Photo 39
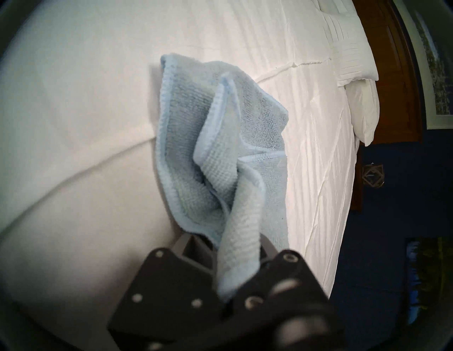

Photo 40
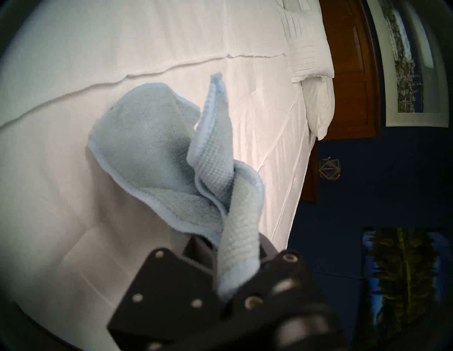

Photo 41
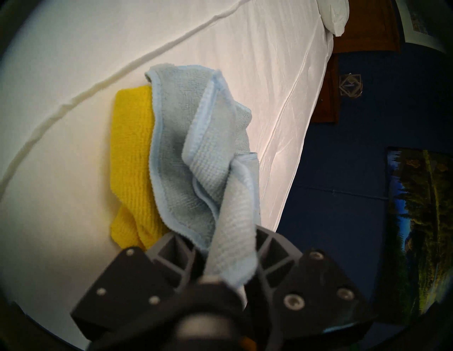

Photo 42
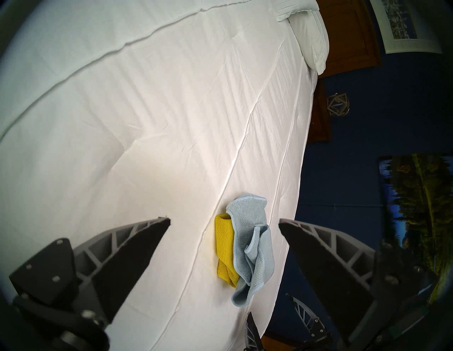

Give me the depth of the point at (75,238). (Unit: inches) 4.9 inches
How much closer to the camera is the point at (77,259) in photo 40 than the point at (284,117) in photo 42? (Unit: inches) 19.7 inches
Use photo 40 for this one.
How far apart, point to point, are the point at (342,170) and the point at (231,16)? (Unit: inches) 71.7 inches
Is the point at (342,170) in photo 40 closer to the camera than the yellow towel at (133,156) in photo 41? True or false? False
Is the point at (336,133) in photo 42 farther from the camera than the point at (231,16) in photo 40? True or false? True
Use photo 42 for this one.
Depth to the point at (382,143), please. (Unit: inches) 49.8 inches
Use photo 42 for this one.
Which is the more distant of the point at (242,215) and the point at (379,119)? The point at (379,119)
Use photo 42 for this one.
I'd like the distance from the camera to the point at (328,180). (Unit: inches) 55.4 inches
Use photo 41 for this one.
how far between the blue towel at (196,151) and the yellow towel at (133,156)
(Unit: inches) 1.5 inches
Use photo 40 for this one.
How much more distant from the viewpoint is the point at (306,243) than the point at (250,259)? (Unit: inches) 51.2 inches
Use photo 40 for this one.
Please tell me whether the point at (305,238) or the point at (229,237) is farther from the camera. The point at (305,238)
